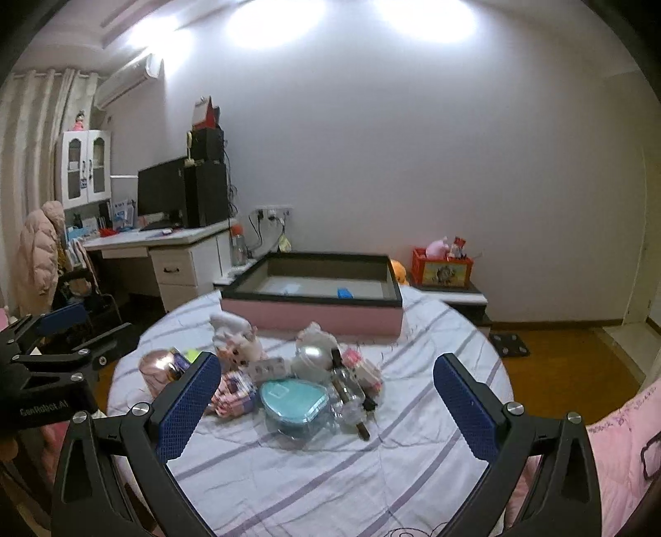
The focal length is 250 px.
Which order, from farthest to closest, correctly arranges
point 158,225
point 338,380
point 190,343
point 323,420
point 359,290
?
point 158,225 > point 359,290 > point 190,343 > point 338,380 > point 323,420

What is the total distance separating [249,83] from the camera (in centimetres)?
121.7

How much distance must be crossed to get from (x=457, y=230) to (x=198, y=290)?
1.51 m

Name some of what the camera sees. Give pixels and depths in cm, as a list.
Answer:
- round table (322, 475): 16.3 cm

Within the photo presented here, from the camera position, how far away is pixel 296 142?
134.0 cm

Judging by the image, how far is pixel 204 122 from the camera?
1.12m

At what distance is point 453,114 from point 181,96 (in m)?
1.88

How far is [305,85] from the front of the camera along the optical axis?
119.1 centimetres

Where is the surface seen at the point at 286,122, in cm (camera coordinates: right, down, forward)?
(-23.1, -96.3, 129.9)

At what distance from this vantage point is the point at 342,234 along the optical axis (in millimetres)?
1509

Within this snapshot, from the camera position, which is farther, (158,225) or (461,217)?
(158,225)

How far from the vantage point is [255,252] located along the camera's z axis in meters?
1.62

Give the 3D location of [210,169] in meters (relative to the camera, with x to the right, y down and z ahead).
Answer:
(-0.651, -0.643, 1.237)

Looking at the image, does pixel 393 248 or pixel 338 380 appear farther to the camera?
pixel 393 248

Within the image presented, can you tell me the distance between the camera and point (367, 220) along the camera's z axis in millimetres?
1454

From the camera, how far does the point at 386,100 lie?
1167 mm

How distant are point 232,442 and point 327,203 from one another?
140.8 centimetres

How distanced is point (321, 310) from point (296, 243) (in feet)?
4.12
